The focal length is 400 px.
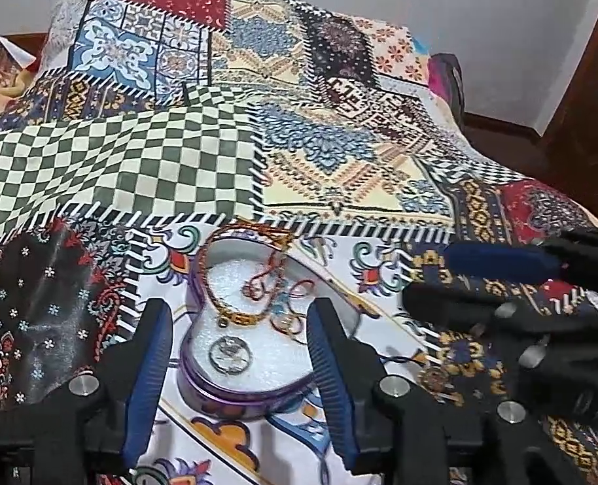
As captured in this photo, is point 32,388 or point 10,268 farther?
point 10,268

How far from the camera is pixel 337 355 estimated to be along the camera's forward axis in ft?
0.300

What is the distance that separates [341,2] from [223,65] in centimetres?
106.2

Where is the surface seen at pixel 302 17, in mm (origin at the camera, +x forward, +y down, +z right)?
(698, -436, 19)

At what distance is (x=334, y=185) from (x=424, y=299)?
180 mm

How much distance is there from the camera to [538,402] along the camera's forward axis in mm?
96

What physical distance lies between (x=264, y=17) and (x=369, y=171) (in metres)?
0.488

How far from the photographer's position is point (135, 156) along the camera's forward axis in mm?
272

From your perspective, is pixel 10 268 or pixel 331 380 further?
pixel 10 268

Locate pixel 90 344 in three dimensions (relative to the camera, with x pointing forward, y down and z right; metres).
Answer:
(0.209, 0.063, -0.120)

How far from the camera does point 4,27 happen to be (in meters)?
1.055

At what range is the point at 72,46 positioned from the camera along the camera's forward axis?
43.1 centimetres

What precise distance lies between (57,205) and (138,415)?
0.216 m

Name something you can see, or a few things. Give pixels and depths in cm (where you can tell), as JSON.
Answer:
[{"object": "bed", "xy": [122, 172], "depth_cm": 25.8}, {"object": "ring", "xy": [229, 351]}, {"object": "heart-shaped jewelry box", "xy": [239, 385], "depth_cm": 18.5}]

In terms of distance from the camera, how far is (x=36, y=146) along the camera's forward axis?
0.975ft

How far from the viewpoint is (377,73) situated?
70.2 cm

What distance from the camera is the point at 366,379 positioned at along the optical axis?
8.3 cm

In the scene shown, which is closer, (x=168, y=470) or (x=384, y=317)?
(x=168, y=470)
